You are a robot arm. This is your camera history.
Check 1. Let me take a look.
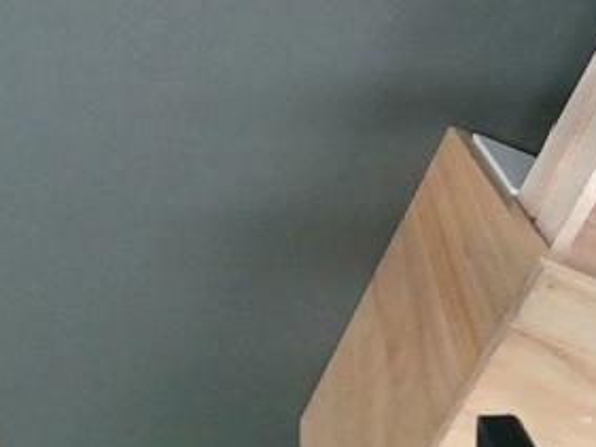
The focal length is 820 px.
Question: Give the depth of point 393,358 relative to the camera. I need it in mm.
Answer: Depth: 490 millimetres.

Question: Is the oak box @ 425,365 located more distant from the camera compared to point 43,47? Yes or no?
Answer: no

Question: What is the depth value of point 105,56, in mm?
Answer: Looks like 523 millimetres.

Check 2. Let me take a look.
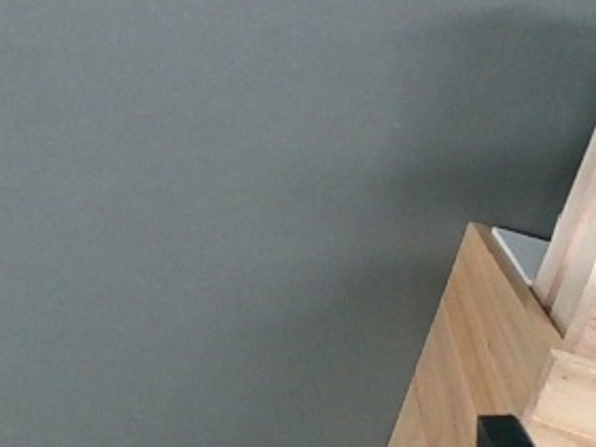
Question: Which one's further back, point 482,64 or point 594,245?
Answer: Point 482,64.

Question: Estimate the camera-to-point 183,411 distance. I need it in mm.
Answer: That's 617 millimetres.

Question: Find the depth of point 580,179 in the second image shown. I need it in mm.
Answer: That's 451 millimetres.

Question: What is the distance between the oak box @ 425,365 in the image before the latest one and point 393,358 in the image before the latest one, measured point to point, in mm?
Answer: Around 52 millimetres.

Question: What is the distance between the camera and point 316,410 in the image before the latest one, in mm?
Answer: It's 609 millimetres away.

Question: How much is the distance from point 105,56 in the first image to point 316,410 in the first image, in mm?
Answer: 292 millimetres or so.

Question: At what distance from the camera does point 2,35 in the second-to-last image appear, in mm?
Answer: The camera is 516 millimetres from point 2,35 in the second-to-last image.

